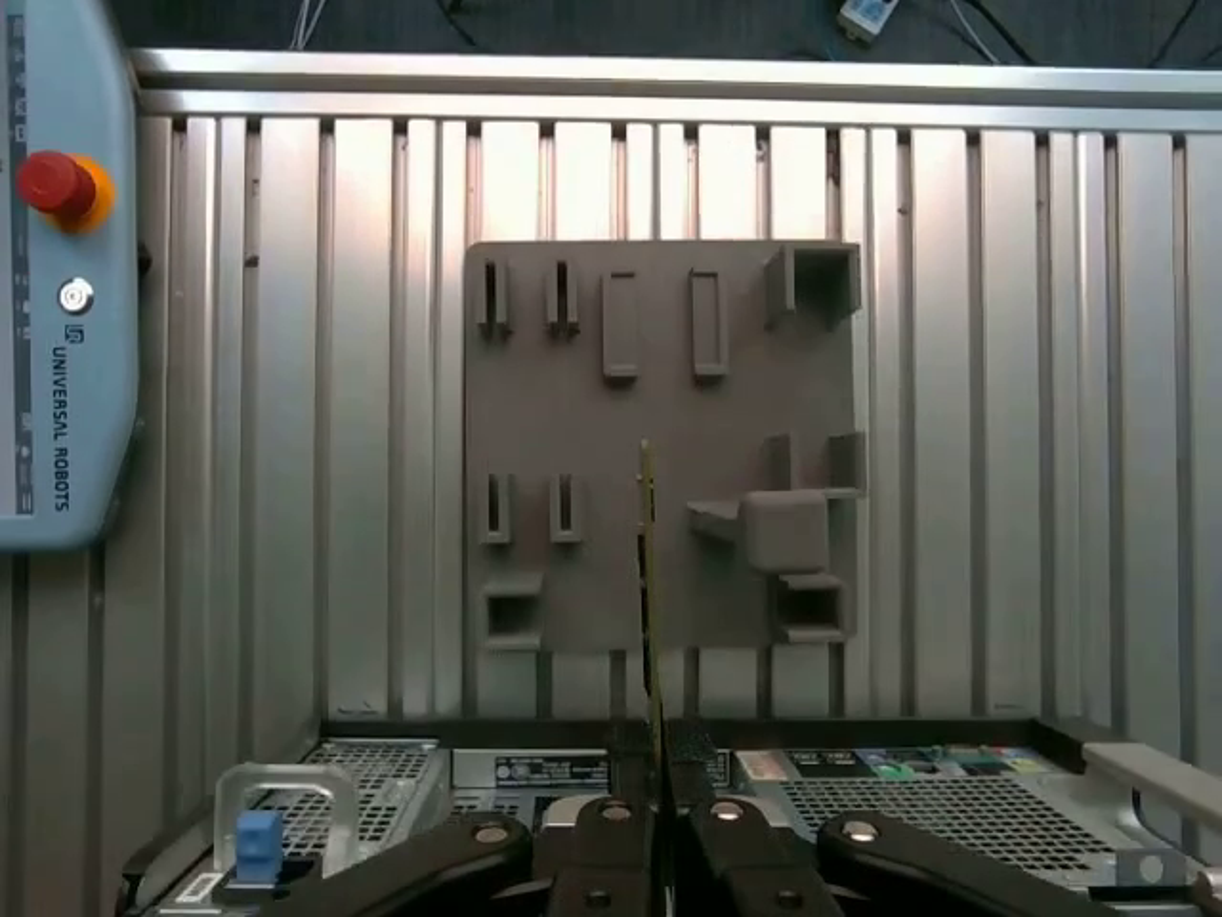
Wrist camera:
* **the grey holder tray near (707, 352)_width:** 20.4 centimeters
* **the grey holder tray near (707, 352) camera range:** 39.8 centimeters
